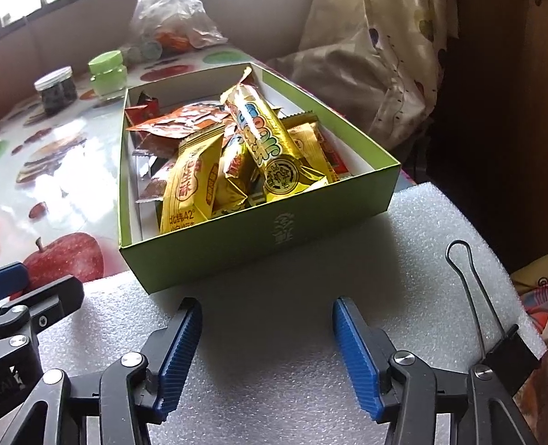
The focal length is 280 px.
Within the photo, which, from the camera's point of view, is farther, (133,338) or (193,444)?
(133,338)

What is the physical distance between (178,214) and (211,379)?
3.11 inches

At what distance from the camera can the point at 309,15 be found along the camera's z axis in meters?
0.597

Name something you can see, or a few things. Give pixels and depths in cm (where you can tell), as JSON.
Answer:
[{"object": "white foam sheet", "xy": [289, 377], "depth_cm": 10.5}, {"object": "curtain", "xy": [382, 31], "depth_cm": 47.0}, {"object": "yellow bar", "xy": [266, 137], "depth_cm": 15.4}, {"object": "green cardboard box", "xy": [266, 239], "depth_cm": 13.6}, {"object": "binder clip", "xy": [506, 359]}]

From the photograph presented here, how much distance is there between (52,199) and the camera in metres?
0.187

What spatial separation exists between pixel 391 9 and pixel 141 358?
0.694 meters

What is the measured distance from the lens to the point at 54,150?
0.245m

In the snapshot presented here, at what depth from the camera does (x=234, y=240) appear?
128mm

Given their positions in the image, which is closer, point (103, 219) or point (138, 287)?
point (138, 287)

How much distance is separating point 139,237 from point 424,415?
0.152 metres

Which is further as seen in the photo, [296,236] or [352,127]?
[352,127]

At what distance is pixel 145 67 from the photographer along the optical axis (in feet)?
1.464

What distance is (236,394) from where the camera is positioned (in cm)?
9.9

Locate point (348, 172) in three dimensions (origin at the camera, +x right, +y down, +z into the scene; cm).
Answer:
(5.2, -3.5, 19.1)

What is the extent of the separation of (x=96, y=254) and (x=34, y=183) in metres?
0.147

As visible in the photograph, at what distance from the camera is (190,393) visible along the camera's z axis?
0.099 m

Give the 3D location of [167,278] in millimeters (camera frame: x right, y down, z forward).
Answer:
(-51, 27, 128)

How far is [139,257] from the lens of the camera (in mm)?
110
